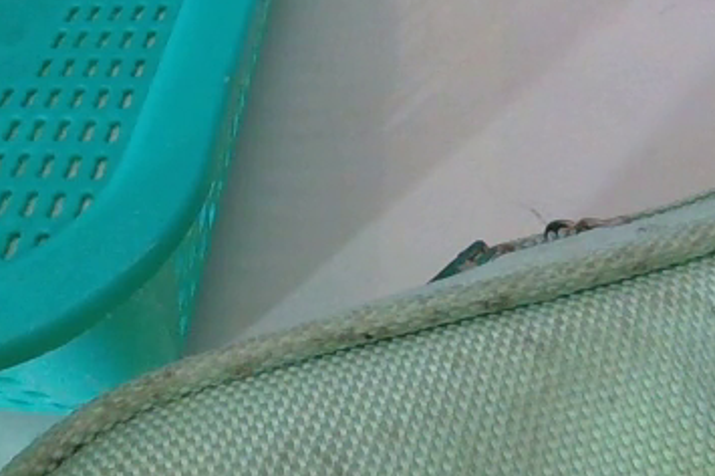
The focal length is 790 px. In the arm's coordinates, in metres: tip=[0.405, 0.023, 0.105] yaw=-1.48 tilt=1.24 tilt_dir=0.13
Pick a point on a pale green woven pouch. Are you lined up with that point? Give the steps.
Pale green woven pouch: at (486, 448)
Spot straight below the gripper: (334, 419)
Gap right in the picture: about 0.018 m
Gap up in the picture: about -0.004 m
Picture right, in the arm's axes = (cos(yaw), sin(yaw)) = (cos(-1.48), sin(-1.48)) = (0.091, -0.996)
Picture up, in the arm's axes = (-sin(yaw), cos(yaw)) = (0.996, 0.091)
Move = gap right * picture right + gap up * picture up = 0.018 * (0.091, -0.996) + (-0.004) * (0.996, 0.091) = (-0.002, -0.018) m
New position = tip + move = (0.405, 0.023) + (-0.002, -0.018) = (0.403, 0.005) m
Distance to move = sqrt((-0.002)^2 + (-0.018)^2) = 0.018 m
Lined up (within 0.02 m)? 0.018 < 0.02, so yes
